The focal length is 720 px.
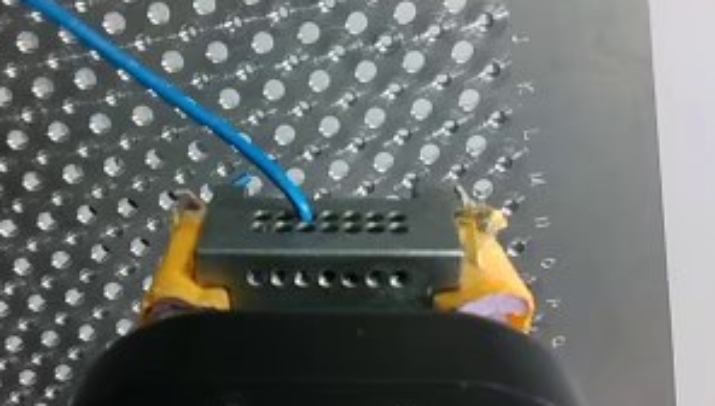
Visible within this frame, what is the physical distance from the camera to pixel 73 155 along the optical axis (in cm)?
32.5

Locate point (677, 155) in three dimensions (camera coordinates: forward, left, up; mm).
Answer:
(320, -138, 20)

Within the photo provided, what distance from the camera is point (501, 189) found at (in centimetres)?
31.9

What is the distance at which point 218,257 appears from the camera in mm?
116

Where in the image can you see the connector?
(324, 250)

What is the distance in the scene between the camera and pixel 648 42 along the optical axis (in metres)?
0.293

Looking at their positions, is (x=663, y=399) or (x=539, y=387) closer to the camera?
(x=539, y=387)

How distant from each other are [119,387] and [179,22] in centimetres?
24.7

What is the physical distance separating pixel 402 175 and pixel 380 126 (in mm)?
24

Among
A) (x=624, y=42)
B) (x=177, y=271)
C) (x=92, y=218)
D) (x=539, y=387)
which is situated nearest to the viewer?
(x=539, y=387)

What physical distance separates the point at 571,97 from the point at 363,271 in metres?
0.212

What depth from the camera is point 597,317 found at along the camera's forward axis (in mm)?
338

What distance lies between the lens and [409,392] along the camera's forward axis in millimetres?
78

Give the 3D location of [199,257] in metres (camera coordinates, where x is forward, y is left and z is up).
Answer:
(0.116, 0.026, -0.009)

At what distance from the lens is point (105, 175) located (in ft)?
1.073

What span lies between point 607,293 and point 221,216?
0.252 metres

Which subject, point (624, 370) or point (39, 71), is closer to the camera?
point (39, 71)

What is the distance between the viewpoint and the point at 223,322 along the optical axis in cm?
8.8
